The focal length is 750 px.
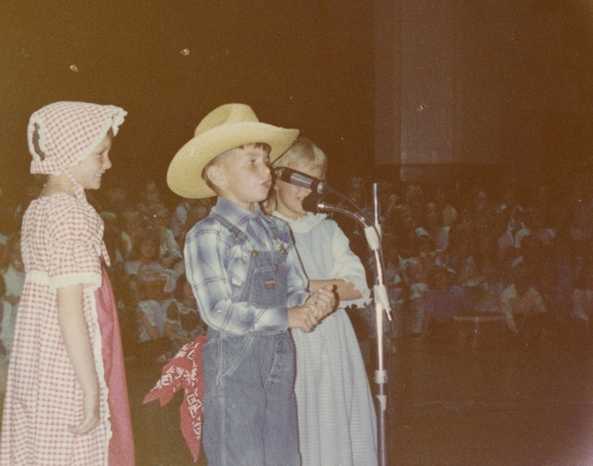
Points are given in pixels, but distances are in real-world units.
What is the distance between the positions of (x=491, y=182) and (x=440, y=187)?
4.21ft

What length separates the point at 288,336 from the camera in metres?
2.03

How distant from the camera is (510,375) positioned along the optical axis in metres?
5.09

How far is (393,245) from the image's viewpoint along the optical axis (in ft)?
20.7

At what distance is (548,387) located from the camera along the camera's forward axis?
15.7 feet

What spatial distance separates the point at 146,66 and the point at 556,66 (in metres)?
4.92

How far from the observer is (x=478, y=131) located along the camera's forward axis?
8.71 meters

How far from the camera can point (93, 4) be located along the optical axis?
6762 mm

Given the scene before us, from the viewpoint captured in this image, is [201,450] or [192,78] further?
[192,78]

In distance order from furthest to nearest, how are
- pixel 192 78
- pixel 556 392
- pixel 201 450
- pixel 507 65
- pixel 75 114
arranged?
1. pixel 507 65
2. pixel 192 78
3. pixel 556 392
4. pixel 201 450
5. pixel 75 114

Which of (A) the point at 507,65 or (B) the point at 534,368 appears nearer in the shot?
(B) the point at 534,368

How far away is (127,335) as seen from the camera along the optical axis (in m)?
5.23

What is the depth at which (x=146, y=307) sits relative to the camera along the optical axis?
5.31 m

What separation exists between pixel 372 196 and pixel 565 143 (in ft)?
25.1

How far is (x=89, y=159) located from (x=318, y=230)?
101cm

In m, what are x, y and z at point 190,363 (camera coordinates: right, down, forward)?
(-0.30, 0.37, 2.12)

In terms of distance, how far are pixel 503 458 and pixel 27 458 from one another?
2376mm

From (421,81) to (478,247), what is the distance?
277cm

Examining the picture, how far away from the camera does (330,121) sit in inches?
331

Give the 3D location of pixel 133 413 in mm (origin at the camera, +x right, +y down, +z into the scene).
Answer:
(-927, 1021, 4266)

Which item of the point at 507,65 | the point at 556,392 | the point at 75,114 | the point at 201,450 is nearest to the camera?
the point at 75,114

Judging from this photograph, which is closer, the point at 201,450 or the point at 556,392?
the point at 201,450

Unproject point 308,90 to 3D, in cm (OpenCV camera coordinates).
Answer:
(13, -157, 827)
